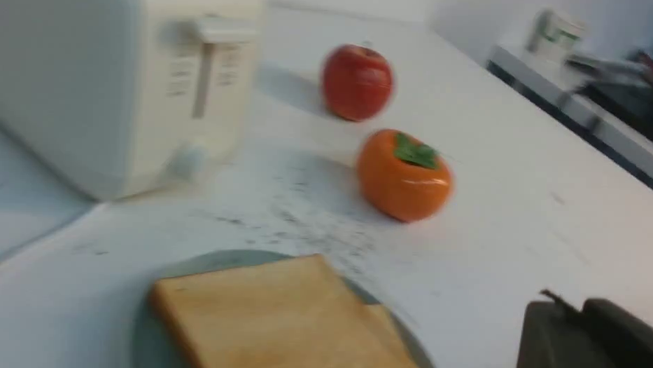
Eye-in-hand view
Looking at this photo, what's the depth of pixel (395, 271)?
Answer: ~48.5 cm
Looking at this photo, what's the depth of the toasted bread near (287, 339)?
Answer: ~32.5 cm
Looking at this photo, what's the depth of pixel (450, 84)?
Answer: ~91.9 cm
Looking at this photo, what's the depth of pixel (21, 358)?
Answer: ~29.1 cm
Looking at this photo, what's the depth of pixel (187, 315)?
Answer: ~31.1 cm
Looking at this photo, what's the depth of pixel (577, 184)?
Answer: ~80.7 cm
